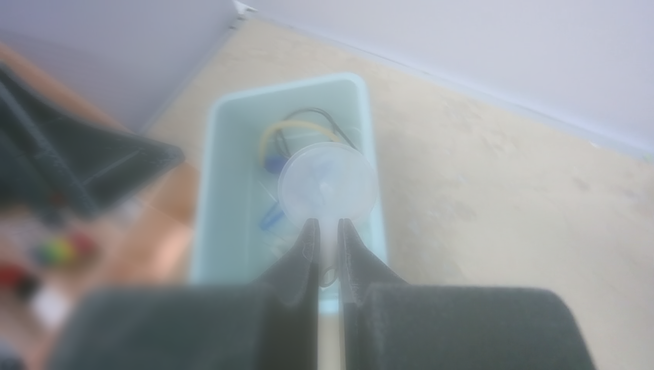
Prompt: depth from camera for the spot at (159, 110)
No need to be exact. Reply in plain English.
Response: Maybe 70 cm.

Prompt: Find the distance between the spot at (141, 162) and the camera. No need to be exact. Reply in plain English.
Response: The spot at (141, 162) sits about 24 cm away.

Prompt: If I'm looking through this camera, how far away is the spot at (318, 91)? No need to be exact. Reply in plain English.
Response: 44 cm, roughly.

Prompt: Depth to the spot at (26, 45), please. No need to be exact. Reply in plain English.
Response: The camera is 50 cm from the spot at (26, 45).

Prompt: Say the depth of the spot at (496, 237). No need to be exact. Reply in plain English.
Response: 46 cm, roughly.

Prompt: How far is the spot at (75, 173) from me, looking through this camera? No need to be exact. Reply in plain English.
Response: It's 21 cm away.

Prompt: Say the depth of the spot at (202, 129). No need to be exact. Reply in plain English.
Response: Its depth is about 63 cm.

